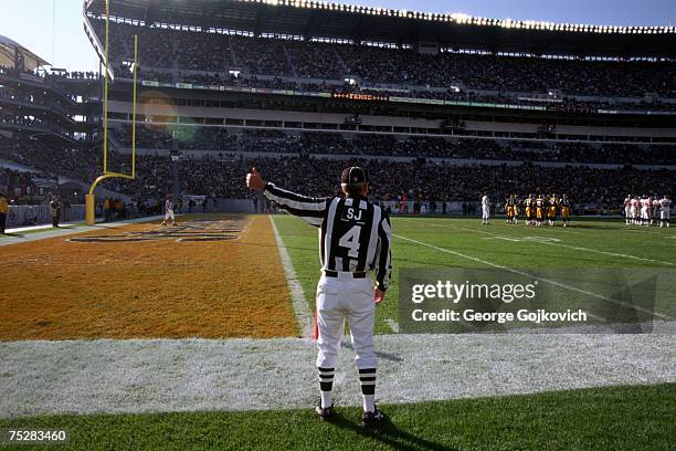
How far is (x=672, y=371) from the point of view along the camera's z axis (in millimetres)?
4867

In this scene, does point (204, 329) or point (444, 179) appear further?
point (444, 179)

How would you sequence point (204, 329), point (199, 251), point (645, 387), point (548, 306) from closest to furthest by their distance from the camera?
point (645, 387) < point (204, 329) < point (548, 306) < point (199, 251)

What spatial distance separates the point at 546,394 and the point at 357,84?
2075 inches

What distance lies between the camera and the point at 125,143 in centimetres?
4784

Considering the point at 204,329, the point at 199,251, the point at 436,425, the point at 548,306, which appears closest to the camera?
the point at 436,425

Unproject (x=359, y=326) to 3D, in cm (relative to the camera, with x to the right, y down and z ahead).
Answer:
(17, 79, 401)

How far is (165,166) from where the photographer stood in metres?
45.9

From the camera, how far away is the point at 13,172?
33.2 m

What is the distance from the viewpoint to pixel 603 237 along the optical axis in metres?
19.5

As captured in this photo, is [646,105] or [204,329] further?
[646,105]

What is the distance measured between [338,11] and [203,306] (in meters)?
49.8

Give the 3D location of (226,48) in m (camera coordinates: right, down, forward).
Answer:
(-11.80, -18.84, 54.75)

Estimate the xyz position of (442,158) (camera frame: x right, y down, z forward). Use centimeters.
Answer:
(1110, -711, 5478)

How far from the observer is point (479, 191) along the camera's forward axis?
4878 cm

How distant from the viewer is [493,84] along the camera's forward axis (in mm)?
57438

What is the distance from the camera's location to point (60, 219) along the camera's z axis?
27188 mm

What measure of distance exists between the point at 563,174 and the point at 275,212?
97.6 ft

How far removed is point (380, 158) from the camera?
53000 millimetres

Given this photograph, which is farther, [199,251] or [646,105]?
[646,105]

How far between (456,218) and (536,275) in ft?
91.2

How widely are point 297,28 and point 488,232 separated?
42.1 meters

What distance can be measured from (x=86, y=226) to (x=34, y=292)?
58.8ft
